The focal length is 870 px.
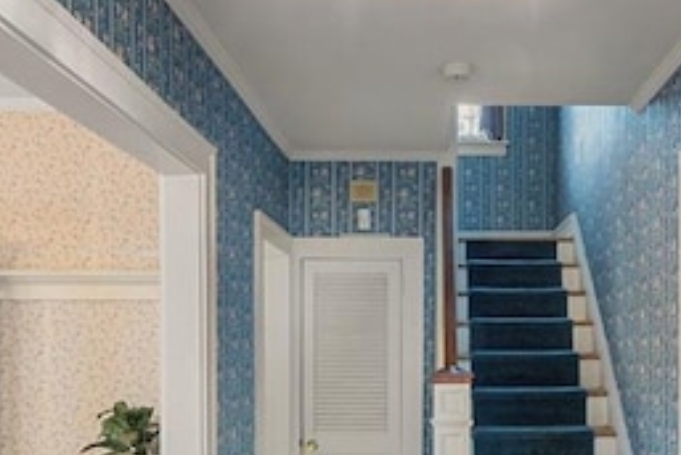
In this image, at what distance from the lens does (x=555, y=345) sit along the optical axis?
5.15 meters

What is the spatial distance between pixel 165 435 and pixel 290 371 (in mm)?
1878

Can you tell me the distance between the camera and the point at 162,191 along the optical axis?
10.6 feet

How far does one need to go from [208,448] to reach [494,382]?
227 cm

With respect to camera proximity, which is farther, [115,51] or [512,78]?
[512,78]

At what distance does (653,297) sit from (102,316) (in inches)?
96.4

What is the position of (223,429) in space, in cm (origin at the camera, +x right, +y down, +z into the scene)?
(-45, 81, 346)

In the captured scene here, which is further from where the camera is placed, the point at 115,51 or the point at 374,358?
the point at 374,358

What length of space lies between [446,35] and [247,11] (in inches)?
27.0

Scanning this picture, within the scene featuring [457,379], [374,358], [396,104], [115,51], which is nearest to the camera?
[115,51]

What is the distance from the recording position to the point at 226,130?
3640 mm

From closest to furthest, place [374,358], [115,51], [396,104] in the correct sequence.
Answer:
[115,51]
[396,104]
[374,358]

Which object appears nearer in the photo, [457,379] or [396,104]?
[457,379]

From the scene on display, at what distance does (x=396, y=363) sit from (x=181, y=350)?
2080 mm

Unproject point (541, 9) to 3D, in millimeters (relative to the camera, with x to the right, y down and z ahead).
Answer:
(675, -713, 2899)

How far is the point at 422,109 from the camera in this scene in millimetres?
4131

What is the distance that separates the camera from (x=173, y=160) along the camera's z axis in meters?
3.01

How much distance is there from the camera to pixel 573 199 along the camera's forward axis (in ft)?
19.3

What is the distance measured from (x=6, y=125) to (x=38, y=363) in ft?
3.50

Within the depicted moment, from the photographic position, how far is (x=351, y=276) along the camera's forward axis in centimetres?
502

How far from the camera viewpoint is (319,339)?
5016 mm

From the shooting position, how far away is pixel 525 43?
3.22 metres

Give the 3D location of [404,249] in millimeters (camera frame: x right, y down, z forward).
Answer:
(378, 138, 4973)
